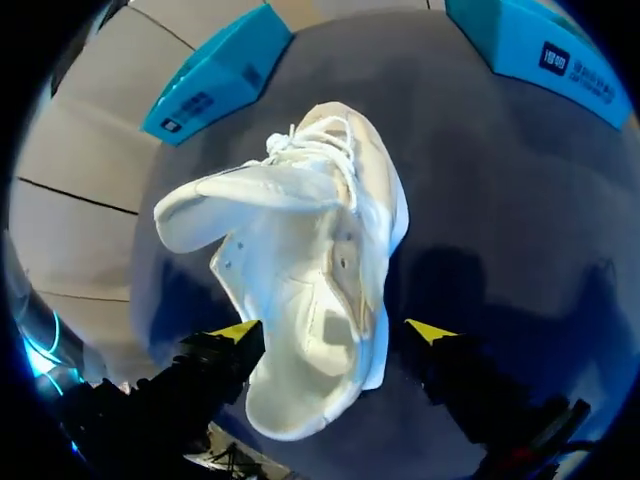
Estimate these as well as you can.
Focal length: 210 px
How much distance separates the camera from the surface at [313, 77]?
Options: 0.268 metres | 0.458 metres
0.268 metres
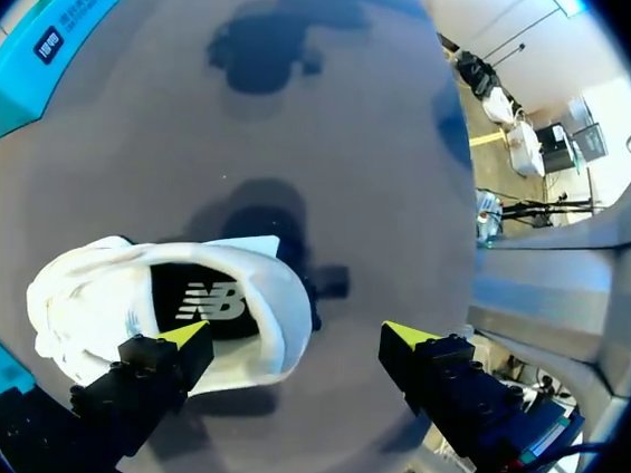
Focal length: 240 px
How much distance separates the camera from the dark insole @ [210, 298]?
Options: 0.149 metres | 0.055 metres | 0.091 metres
0.149 metres
